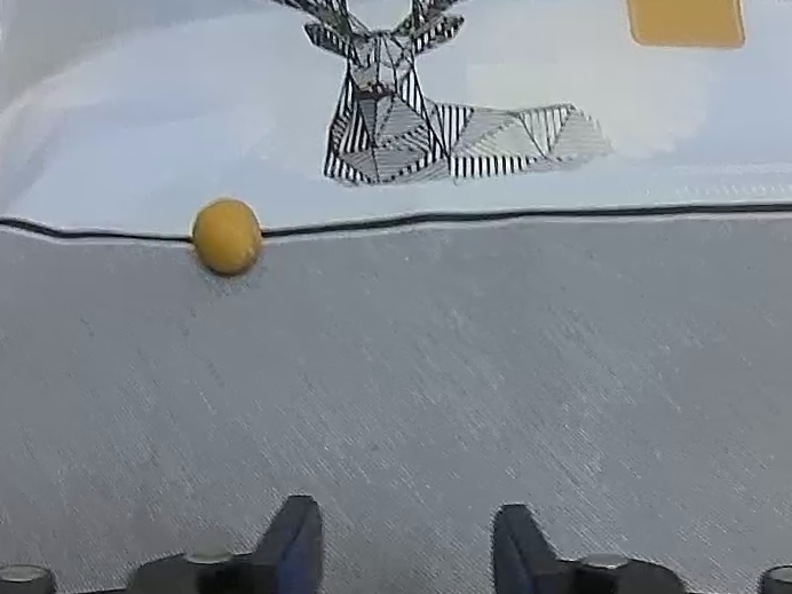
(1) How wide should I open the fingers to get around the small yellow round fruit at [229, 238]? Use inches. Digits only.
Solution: 1.0
